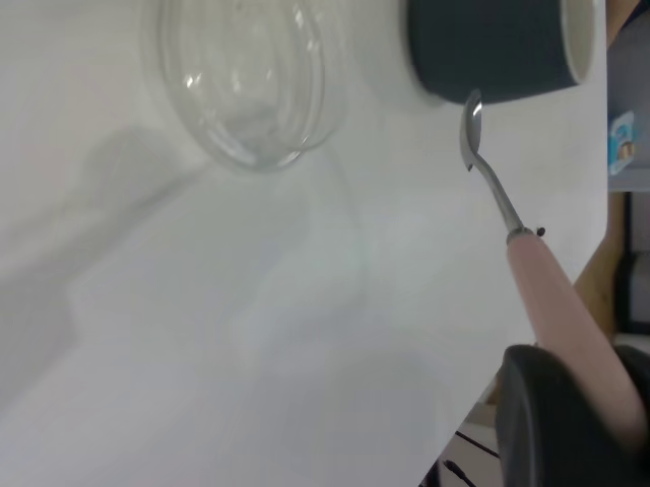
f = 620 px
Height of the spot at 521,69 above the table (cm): 7
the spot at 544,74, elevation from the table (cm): 8
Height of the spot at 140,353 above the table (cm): 0
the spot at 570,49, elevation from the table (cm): 9
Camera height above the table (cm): 18
